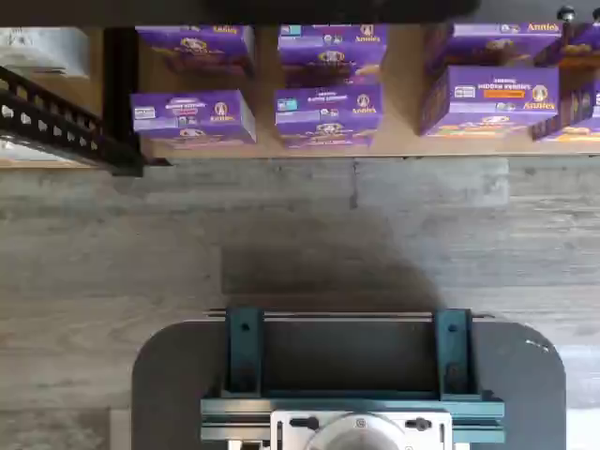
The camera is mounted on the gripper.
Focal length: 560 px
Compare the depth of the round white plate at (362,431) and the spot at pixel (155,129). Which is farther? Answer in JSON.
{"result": "spot at pixel (155,129)"}
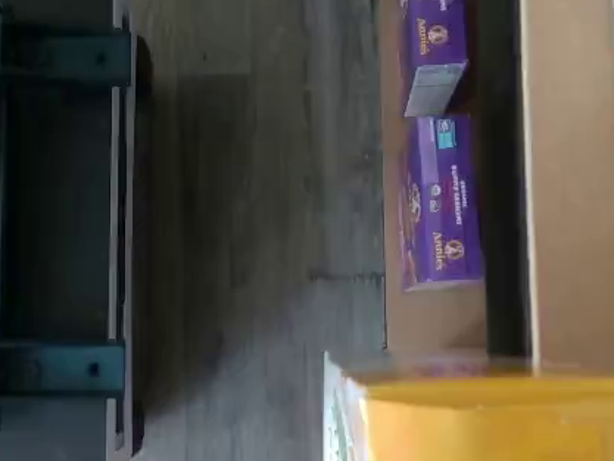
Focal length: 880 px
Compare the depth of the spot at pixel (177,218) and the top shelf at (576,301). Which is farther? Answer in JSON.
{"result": "spot at pixel (177,218)"}
